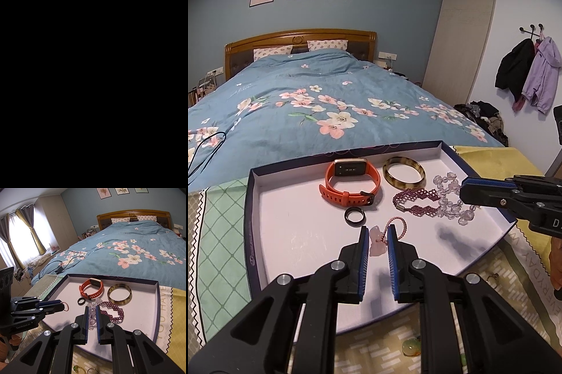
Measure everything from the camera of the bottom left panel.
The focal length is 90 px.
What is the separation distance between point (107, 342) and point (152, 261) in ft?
1.624

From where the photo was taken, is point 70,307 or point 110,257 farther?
point 110,257

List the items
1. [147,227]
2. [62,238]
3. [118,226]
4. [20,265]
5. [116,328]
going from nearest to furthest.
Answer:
1. [116,328]
2. [147,227]
3. [118,226]
4. [20,265]
5. [62,238]

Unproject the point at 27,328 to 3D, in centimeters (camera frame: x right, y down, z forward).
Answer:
(-10.3, 7.2, 9.3)

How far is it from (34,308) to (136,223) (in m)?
1.925

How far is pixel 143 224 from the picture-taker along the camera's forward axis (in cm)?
117.5

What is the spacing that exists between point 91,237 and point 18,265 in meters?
1.913

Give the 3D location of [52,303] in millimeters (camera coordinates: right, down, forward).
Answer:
(-87, 47, 168)

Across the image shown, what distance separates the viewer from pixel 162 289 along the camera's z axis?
0.173 meters

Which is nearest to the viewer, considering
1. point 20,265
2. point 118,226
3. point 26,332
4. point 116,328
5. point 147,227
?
point 116,328

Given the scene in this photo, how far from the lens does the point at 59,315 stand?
217 millimetres

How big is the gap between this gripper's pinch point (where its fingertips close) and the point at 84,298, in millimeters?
110

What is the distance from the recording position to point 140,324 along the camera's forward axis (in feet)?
0.457

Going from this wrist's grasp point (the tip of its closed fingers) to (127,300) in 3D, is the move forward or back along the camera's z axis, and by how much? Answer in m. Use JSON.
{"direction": "forward", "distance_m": 0.063}

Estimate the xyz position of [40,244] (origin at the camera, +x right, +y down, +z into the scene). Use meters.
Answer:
(-1.483, -1.055, 2.008)

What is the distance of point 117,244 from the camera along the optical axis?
62.0 cm

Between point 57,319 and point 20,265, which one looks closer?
point 57,319

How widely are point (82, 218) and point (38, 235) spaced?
1.363 m

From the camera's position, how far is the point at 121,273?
0.394 m

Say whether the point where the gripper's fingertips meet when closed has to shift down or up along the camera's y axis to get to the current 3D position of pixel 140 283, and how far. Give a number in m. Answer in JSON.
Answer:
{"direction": "up", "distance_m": 0.042}

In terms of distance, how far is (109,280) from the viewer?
242 mm

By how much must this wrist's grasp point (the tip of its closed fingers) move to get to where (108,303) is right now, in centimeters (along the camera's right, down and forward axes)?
(3.8, 0.7, 7.5)

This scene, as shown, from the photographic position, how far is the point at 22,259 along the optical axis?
1.739m

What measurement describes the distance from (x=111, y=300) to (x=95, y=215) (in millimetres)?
2502

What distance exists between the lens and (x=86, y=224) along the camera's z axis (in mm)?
2235

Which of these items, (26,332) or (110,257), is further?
(110,257)

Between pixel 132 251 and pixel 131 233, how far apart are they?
0.642m
